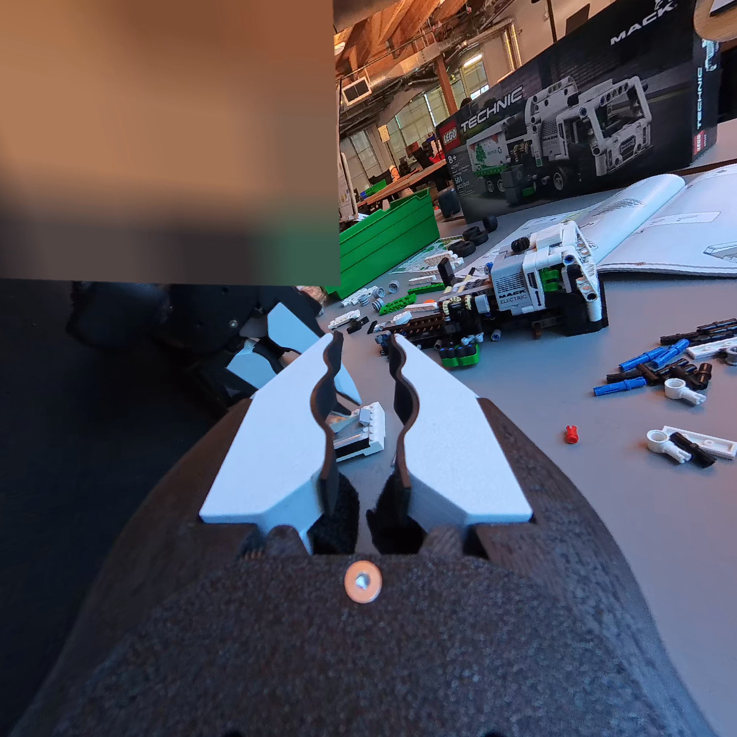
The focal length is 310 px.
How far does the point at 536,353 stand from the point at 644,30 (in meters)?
0.402

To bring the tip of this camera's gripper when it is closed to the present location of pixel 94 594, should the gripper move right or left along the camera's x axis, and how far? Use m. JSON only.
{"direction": "left", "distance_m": 0.045}

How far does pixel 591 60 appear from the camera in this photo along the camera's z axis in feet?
1.237

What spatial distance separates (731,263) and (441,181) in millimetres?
3807

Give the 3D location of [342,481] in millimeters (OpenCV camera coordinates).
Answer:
(-19, 83, 226)

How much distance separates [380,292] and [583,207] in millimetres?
312

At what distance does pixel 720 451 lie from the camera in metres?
0.131

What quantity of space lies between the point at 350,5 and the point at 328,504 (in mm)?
5431

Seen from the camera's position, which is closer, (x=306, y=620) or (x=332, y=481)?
(x=306, y=620)

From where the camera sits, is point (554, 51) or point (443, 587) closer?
point (443, 587)

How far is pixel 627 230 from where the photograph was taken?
29.9 cm

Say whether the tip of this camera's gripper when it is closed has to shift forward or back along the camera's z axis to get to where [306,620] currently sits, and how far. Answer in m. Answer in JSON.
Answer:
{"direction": "back", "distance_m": 0.107}

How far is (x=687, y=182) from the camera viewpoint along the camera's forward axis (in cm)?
34.1

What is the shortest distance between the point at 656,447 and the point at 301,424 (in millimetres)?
164

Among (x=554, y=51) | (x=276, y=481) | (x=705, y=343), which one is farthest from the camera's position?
(x=554, y=51)

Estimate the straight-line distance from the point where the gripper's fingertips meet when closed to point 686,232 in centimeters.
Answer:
29.6

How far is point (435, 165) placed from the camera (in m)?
3.199

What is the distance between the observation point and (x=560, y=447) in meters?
0.171

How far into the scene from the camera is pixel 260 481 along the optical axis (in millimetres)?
70

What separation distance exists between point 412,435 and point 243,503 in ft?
0.140

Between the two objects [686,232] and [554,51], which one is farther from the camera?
[554,51]

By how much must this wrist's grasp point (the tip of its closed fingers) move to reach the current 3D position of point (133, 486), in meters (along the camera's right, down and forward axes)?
(-0.161, 0.097, 0.061)

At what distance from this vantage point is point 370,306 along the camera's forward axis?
542 mm

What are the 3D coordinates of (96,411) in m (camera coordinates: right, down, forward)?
(-0.182, 0.029, 0.207)

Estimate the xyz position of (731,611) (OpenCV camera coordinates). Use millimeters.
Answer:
(117, 78, 100)

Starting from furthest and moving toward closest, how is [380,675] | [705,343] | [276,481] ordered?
[705,343]
[276,481]
[380,675]

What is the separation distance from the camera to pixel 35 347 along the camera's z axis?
18.7 centimetres
